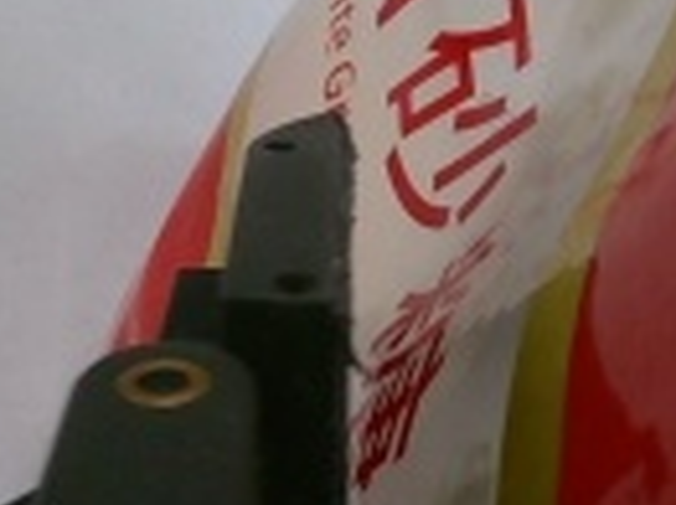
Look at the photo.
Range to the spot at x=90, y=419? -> It's 7.5 centimeters away.
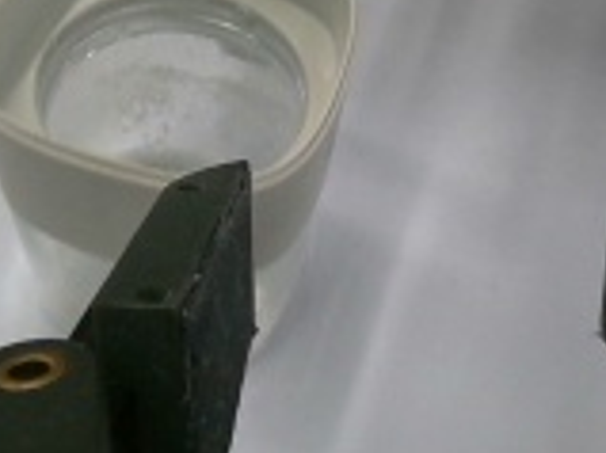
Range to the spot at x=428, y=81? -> It's 31.0 centimeters away.
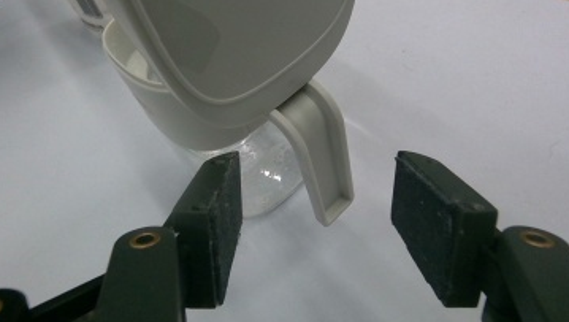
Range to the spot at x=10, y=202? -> It's 24.5 centimeters away.
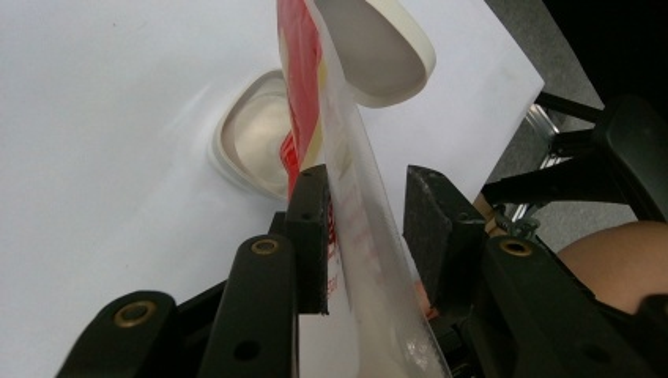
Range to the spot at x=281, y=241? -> It's 7.5 centimeters away.
